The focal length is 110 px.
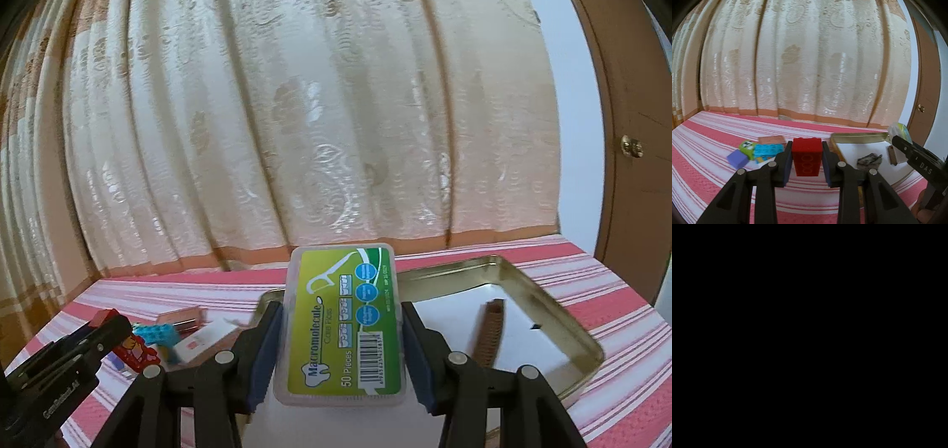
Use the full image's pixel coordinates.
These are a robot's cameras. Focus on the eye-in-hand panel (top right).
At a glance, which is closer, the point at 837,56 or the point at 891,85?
the point at 837,56

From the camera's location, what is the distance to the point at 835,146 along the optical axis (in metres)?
0.234

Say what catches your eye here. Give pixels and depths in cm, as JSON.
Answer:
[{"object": "red building brick", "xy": [807, 156], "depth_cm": 10.2}]

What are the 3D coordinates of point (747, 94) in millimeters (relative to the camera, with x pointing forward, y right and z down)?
(373, -244, -94)

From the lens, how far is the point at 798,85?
14.98 inches

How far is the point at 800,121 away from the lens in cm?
43.8

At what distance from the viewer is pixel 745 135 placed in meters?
0.289

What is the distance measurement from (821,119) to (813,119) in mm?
35

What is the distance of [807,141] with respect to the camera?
108mm

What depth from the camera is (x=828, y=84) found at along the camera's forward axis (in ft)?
1.275

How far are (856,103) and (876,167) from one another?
0.305 m

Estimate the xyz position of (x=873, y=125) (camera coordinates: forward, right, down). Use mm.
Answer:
(467, 342, 41)

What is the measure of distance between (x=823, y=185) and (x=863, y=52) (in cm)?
49.3

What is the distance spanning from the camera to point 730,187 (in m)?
0.045

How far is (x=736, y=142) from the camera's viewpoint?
24.8cm

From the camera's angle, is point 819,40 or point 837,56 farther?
point 837,56

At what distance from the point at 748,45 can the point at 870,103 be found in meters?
0.568

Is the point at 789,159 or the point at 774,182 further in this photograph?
the point at 789,159
